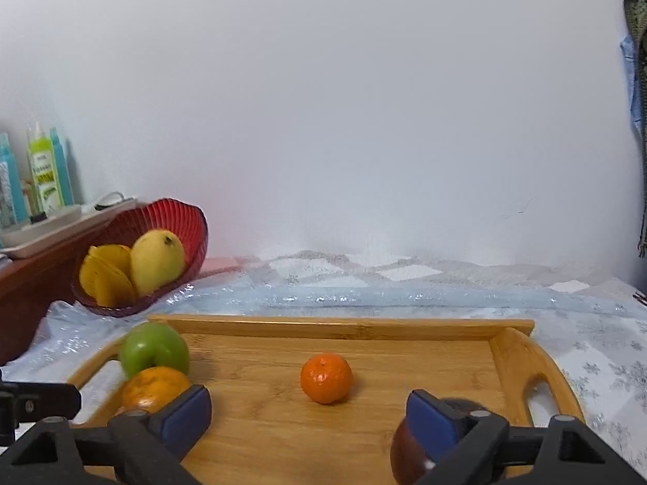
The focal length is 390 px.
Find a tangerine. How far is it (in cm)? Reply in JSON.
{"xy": [327, 374], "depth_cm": 26.0}
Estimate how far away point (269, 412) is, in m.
0.27
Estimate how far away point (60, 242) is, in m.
0.52
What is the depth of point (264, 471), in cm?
22.1
